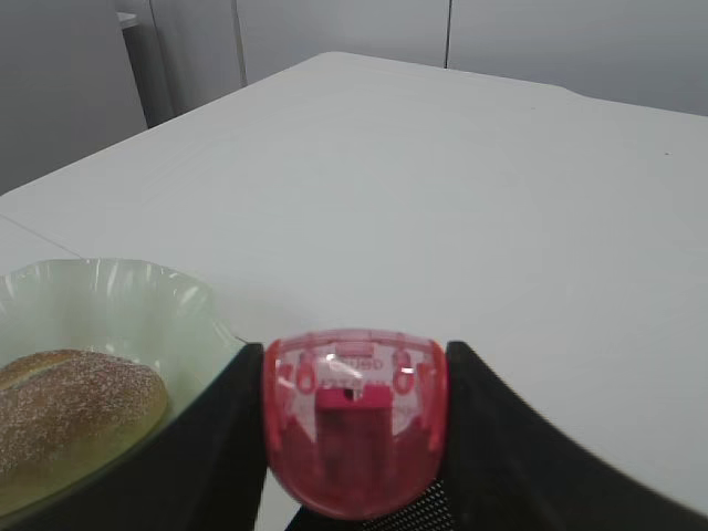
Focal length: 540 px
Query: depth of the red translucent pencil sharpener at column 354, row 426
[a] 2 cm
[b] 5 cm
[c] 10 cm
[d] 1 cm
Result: c
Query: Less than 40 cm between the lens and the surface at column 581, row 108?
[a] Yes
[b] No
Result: b
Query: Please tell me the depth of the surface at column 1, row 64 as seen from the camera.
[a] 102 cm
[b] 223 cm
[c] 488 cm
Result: a
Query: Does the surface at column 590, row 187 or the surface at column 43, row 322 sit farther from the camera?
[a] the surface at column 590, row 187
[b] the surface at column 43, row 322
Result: a
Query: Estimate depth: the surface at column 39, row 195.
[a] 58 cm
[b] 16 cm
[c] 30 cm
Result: a
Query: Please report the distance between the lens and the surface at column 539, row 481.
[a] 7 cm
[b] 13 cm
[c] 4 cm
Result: a
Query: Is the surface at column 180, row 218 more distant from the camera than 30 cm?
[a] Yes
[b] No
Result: a
